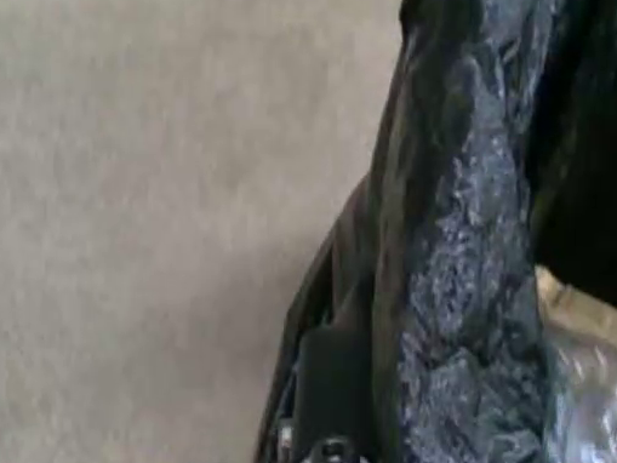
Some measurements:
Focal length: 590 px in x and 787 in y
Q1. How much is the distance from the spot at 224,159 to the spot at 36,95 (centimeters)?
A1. roughly 10.4 centimeters

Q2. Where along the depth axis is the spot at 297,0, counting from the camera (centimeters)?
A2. roughly 41.9 centimeters

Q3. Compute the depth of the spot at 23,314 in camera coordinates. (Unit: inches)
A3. roughly 11.8 inches

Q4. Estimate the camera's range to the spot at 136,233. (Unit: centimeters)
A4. roughly 33.3 centimeters

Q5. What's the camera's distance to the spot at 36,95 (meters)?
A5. roughly 0.332 meters

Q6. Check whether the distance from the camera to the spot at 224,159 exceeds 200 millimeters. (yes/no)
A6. yes

